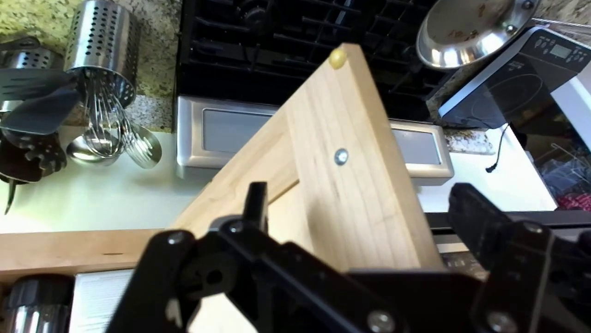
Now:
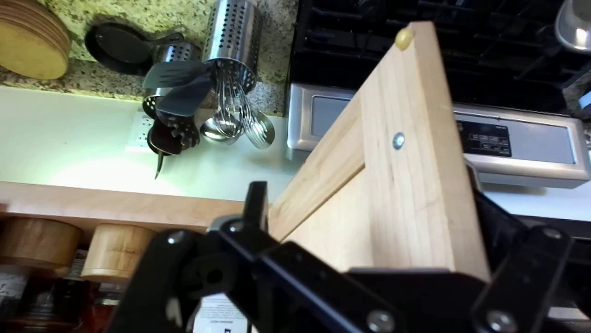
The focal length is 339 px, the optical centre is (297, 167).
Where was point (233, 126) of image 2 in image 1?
[110, 145]
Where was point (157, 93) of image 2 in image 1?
[4, 108]
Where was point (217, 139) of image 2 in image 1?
[90, 161]
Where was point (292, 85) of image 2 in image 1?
[180, 98]
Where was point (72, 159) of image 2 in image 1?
out of view
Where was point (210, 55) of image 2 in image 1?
[75, 63]
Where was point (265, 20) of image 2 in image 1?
[144, 27]
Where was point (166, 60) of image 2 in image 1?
[16, 68]
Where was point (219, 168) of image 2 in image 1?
[94, 194]
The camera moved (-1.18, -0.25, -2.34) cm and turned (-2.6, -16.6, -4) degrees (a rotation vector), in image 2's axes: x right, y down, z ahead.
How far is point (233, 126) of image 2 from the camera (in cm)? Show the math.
In image 1: (110, 145)
Lens distortion: small
Corrected for the turn = (110, 145) rotated by (2.6, 16.6, 4) degrees = (225, 124)
Shift in x = 225 − 233 = -8 px, too small to triangulate
Estimated depth ≈ 72.3 cm
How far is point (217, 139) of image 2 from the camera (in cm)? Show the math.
In image 1: (90, 161)
Lens distortion: small
Corrected for the turn = (90, 161) rotated by (2.6, 16.6, 4) degrees = (208, 138)
Shift in x = 208 − 217 = -9 px, too small to triangulate
Estimated depth ≈ 73.0 cm
